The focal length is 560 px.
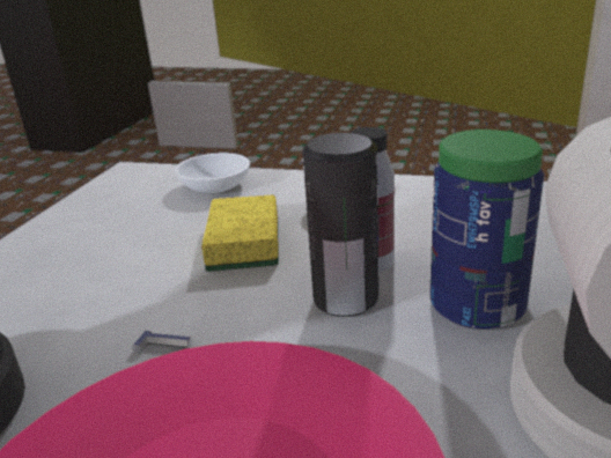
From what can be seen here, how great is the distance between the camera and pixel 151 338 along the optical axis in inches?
16.75

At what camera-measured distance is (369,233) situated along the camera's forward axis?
0.407m

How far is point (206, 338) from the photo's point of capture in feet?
1.410

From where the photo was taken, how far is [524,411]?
0.316m

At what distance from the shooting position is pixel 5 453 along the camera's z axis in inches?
12.84

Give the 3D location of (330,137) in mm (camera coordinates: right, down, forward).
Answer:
(19, -67, 408)

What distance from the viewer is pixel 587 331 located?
289mm

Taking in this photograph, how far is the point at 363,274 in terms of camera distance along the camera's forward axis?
419 millimetres

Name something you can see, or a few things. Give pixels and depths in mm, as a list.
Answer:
- hex key [161, 341]: 423 mm
- sponge [241, 234]: 513 mm
- can [343, 222]: 395 mm
- bowl [213, 169]: 706 mm

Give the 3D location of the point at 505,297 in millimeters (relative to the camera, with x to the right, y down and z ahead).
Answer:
(142, 49, 389)

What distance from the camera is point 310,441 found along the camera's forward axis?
330mm
